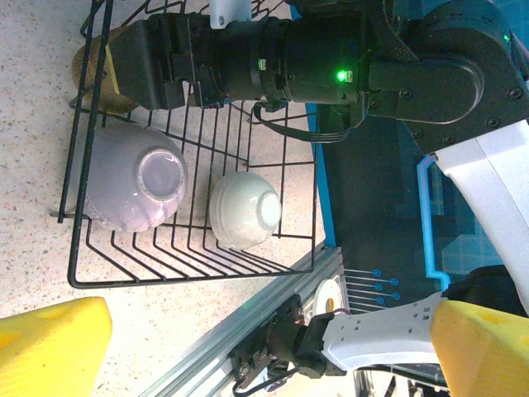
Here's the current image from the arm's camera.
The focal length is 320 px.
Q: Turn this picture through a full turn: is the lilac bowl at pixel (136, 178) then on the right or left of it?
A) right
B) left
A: B
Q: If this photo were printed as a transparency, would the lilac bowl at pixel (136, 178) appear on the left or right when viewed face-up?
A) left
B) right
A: A
